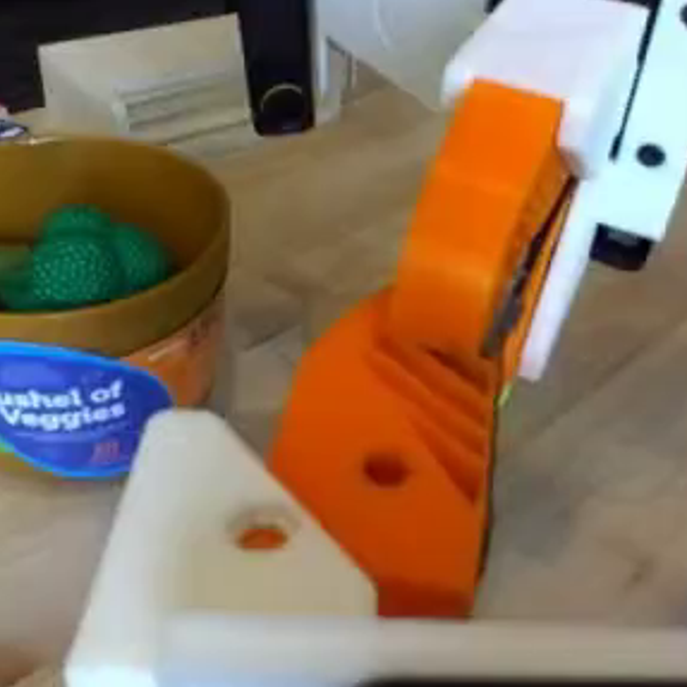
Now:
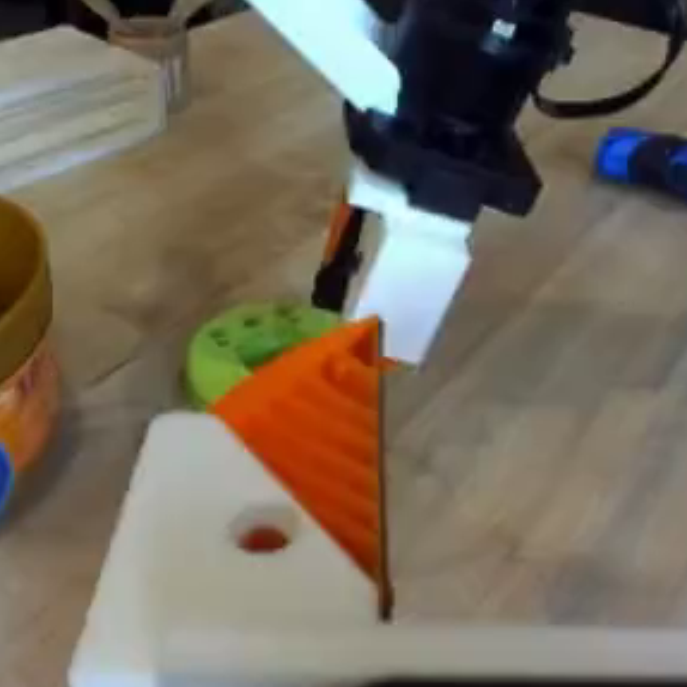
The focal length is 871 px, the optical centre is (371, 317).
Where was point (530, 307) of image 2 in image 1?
[683, 331]
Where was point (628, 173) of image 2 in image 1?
out of view
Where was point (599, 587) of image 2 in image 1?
out of view
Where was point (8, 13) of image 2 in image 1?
out of view
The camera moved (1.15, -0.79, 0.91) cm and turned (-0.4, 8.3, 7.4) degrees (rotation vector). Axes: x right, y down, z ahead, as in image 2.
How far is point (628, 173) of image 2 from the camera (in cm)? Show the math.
Match in image 1: out of view, so can't triangulate
Depth ~ 62.0 cm
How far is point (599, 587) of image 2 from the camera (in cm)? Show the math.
Match in image 1: out of view, so can't triangulate
Depth ~ 34.9 cm
